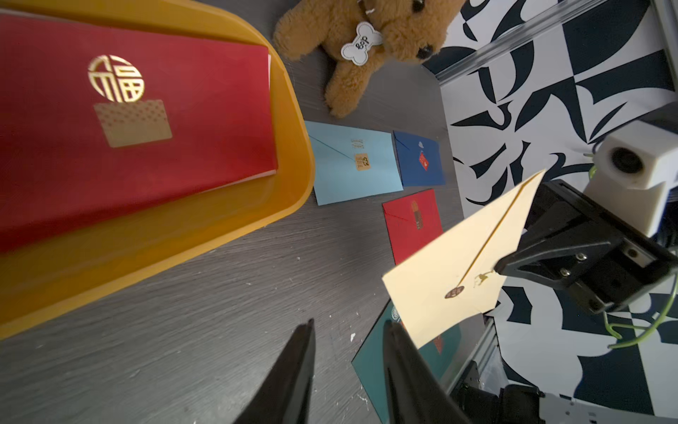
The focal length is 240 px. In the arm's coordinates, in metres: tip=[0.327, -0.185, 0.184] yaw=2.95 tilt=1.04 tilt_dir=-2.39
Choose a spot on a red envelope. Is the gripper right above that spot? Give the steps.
Red envelope: pixel (410, 214)
Spot straight below the gripper: (209, 311)
Error right in the picture ≈ 0.350 m
Error up in the picture ≈ 0.148 m
Picture right, in the arm's axes = (cos(yaw), sin(yaw)) = (cos(2.95), sin(2.95)) = (-0.982, 0.190)
Picture up, in the arm's axes = (-sin(yaw), cos(yaw)) = (-0.190, -0.982)
Move = error right * picture right + error up * picture up = 0.350 * (-0.982, 0.190) + 0.148 * (-0.190, -0.982) = (-0.372, -0.079) m
Goal = tip + move = (0.327, -0.185) + (-0.372, -0.079) = (-0.045, -0.264) m
Length of the move = sqrt((-0.372)^2 + (-0.079)^2) = 0.380 m
Lined up (within 0.02 m)? 0.380 >= 0.02, so no
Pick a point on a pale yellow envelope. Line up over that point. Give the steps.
Pale yellow envelope: pixel (455, 262)
Spot straight below the gripper: (209, 311)
Error right in the picture ≈ 0.095 m
Error up in the picture ≈ 0.033 m
Picture right, in the arm's axes = (cos(yaw), sin(yaw)) = (cos(2.95), sin(2.95)) = (-0.982, 0.190)
Picture up, in the arm's axes = (-sin(yaw), cos(yaw)) = (-0.190, -0.982)
Move = error right * picture right + error up * picture up = 0.095 * (-0.982, 0.190) + 0.033 * (-0.190, -0.982) = (-0.100, -0.014) m
Goal = tip + move = (0.327, -0.185) + (-0.100, -0.014) = (0.227, -0.199) m
Length of the move = sqrt((-0.100)^2 + (-0.014)^2) = 0.101 m
Lined up to begin with (within 0.02 m)? 0.101 >= 0.02, so no
